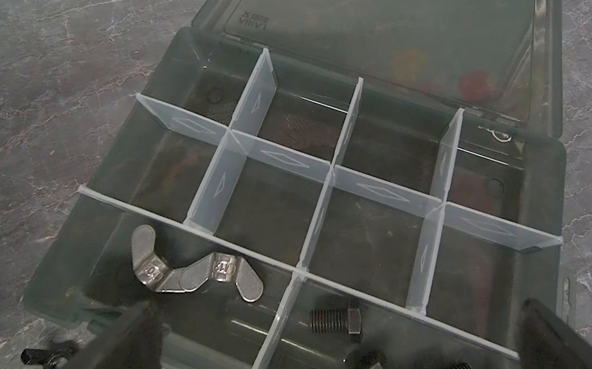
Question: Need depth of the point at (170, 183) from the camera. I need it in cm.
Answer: I'd say 30.7 cm.

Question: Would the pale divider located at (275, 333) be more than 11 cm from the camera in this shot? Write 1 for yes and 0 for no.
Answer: 1

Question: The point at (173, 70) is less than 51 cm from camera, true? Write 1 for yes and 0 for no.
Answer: 1

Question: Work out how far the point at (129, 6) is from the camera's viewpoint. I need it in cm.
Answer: I'd say 36.3 cm.

